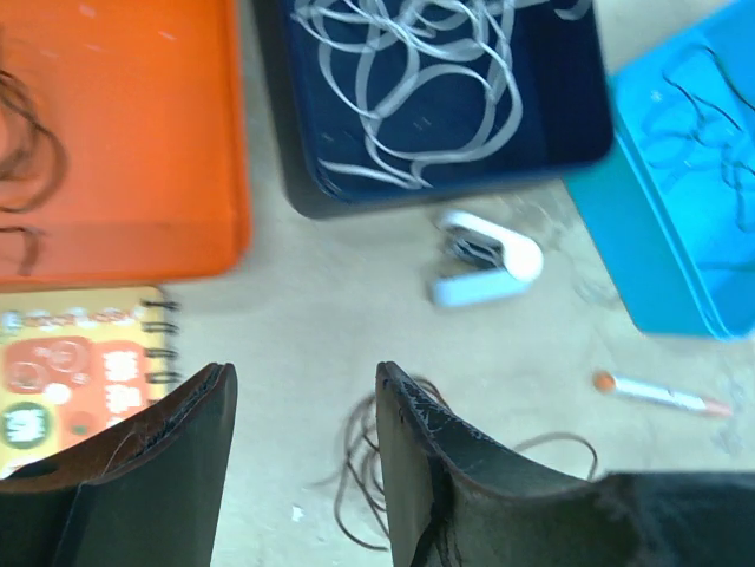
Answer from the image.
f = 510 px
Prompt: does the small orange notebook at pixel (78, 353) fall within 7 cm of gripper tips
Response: no

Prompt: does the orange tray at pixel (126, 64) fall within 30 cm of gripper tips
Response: yes

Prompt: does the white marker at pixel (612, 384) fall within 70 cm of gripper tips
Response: yes

